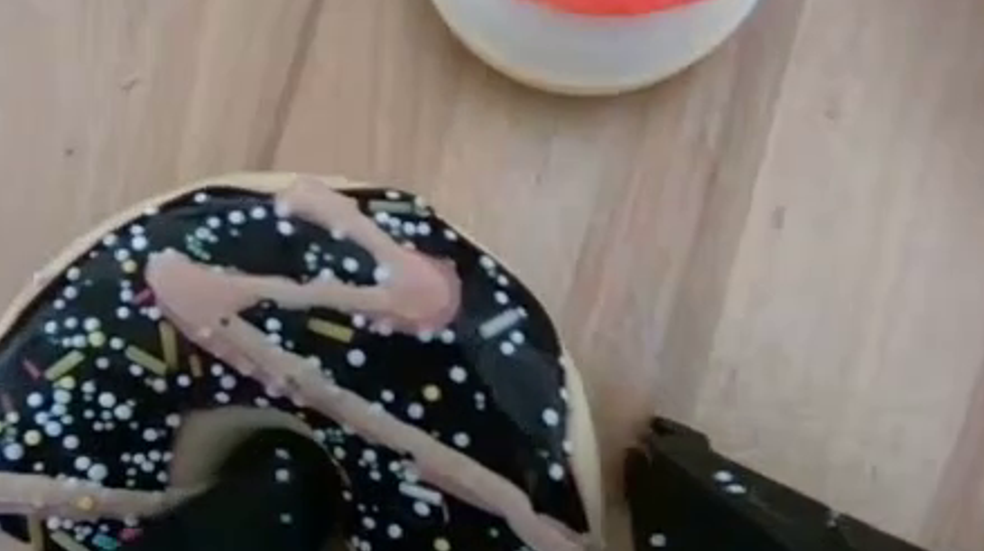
Distance from the claw tips to the dark sprinkled donut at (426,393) is estimated at 4 centimeters.
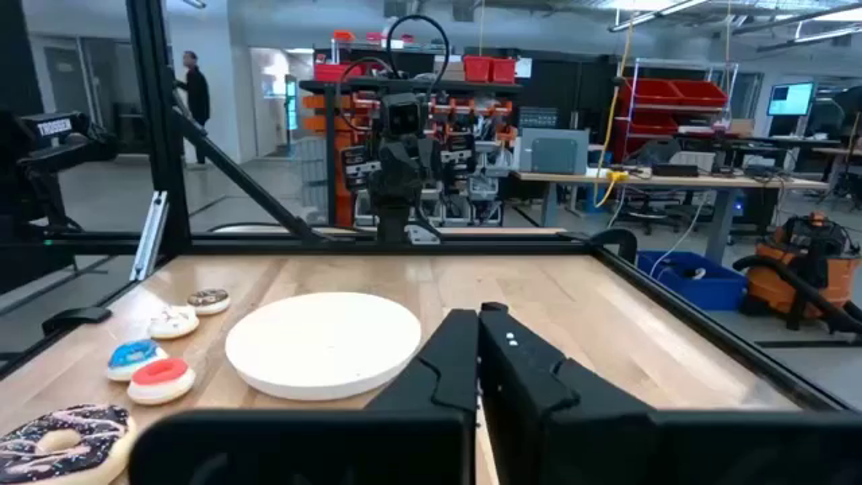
Distance from the claw tips to the small red-topped white donut at (163,381) is estimated at 36 centimeters.
